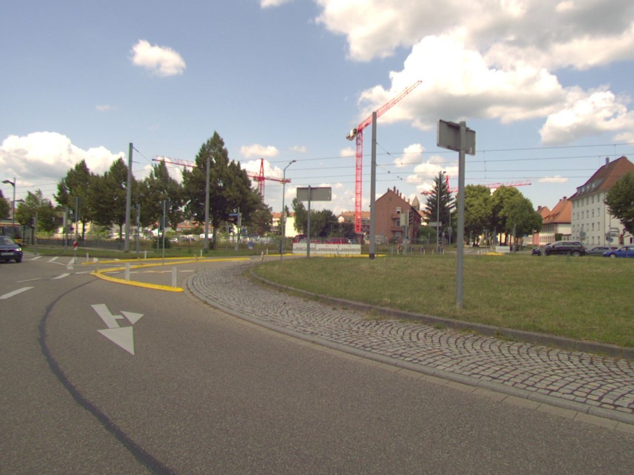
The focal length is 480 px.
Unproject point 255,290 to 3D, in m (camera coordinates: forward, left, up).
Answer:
(12.19, 1.52, -1.28)

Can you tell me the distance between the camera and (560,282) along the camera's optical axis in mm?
12002

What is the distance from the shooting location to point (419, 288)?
423 inches

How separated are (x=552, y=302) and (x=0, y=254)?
103 feet

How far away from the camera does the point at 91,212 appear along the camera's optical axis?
72.9 metres

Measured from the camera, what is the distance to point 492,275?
14.0 m

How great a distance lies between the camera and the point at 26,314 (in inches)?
374

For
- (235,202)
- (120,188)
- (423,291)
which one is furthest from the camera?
(120,188)

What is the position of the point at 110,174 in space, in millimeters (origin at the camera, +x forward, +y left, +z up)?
(73800, 31034, 9349)

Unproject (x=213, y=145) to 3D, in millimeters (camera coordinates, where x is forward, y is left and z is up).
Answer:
(63474, 13536, 11815)

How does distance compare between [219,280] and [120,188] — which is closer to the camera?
[219,280]

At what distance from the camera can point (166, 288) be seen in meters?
13.1

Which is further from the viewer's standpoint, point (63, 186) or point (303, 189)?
point (63, 186)

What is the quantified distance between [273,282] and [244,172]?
5230cm

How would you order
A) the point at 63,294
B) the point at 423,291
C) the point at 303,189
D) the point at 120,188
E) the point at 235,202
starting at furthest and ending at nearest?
the point at 120,188
the point at 235,202
the point at 303,189
the point at 63,294
the point at 423,291

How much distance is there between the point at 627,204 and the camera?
6518 cm

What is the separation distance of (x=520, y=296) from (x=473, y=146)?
10.1 ft

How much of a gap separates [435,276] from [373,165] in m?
15.7

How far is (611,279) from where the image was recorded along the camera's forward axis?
40.4 ft

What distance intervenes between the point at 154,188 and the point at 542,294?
6350cm

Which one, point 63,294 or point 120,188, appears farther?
point 120,188

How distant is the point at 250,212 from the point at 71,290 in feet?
164

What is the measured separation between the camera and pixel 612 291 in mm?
10224
